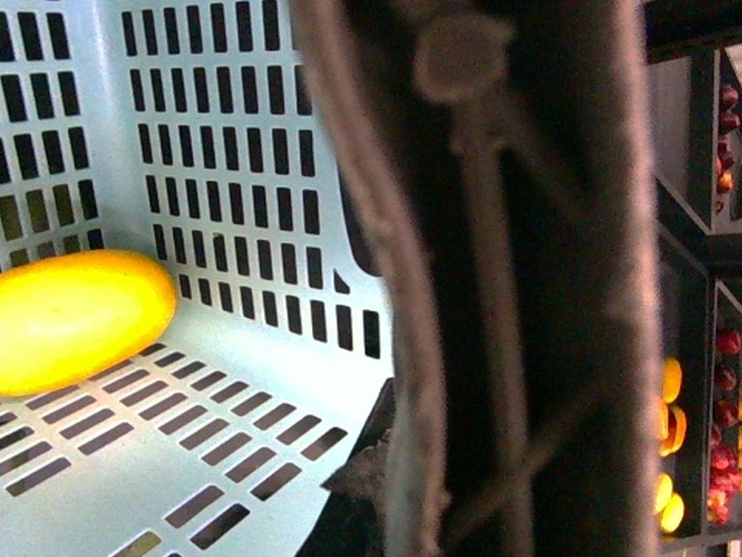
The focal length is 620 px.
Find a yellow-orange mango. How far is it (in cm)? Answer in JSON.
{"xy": [54, 321], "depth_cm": 27.3}
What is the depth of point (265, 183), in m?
0.287
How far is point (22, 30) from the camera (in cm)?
27.6
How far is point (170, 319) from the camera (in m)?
0.328
